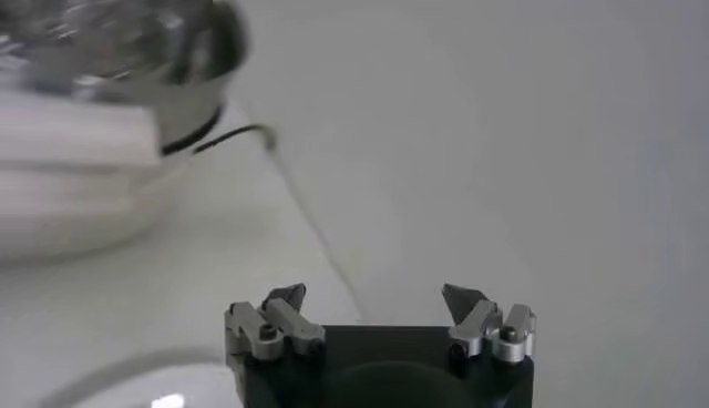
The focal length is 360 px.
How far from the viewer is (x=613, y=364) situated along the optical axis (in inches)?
12.26

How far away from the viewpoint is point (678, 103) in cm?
27.3

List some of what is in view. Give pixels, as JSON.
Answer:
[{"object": "steamer", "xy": [111, 65]}]

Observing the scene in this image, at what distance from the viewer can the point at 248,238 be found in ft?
1.437

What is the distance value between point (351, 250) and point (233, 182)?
187 millimetres

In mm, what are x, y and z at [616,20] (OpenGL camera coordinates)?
(218, 156, -303)

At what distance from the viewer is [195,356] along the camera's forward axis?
1.087ft

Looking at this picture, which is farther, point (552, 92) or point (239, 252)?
point (239, 252)

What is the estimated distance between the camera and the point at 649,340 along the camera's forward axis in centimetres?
29.1

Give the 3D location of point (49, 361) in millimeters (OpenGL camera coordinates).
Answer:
(-244, -123, -284)

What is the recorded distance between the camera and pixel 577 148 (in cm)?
32.7

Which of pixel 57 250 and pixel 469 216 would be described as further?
pixel 469 216

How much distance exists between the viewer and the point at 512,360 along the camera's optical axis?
0.146 m

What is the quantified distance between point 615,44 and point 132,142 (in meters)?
0.398

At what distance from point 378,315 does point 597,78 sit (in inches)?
14.44

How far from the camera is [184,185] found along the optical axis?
16.65 inches

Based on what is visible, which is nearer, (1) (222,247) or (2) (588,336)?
(2) (588,336)

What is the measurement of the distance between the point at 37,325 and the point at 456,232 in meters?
0.406
